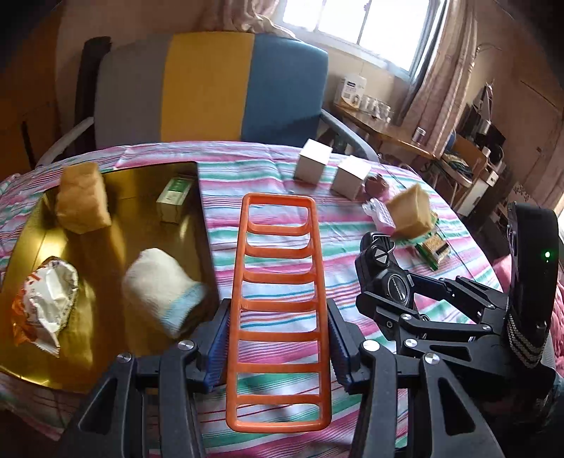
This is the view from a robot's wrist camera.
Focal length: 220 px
foreground pick, pixel (215, 336) vs pixel (165, 90): Pixel (215, 336).
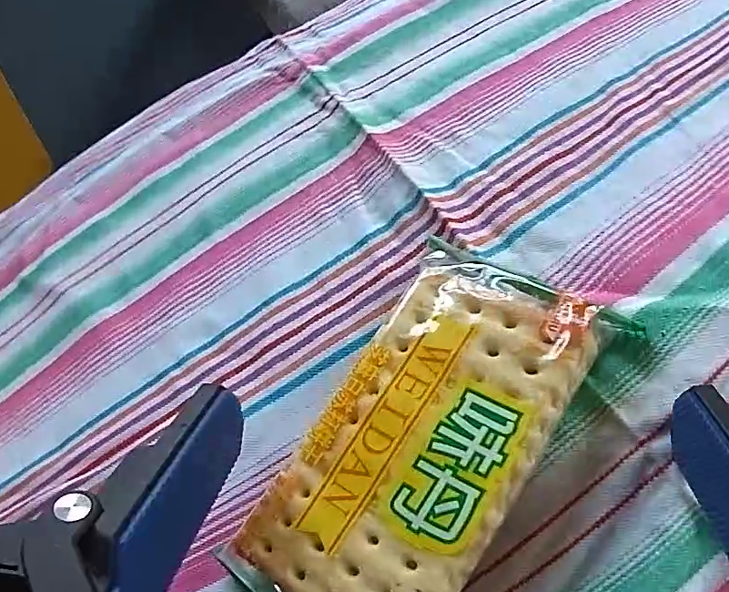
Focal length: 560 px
foreground pick, pixel (522, 138) vs pixel (61, 71): Pixel (522, 138).
